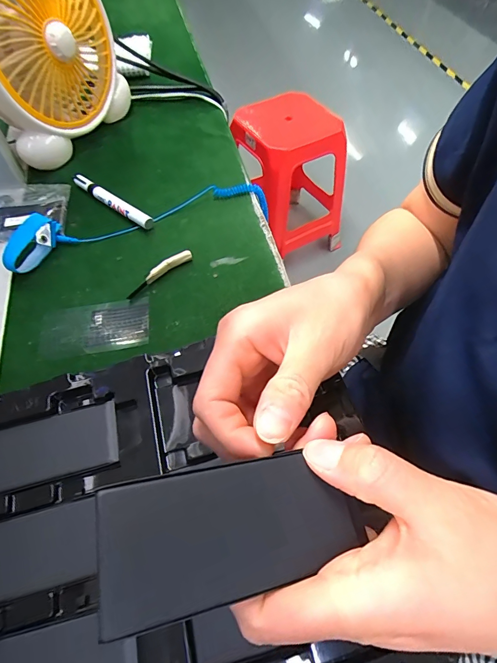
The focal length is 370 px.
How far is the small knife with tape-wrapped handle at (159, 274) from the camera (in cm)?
40.3
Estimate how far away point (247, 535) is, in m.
0.132
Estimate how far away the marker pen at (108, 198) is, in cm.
46.8
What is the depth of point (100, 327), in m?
0.371
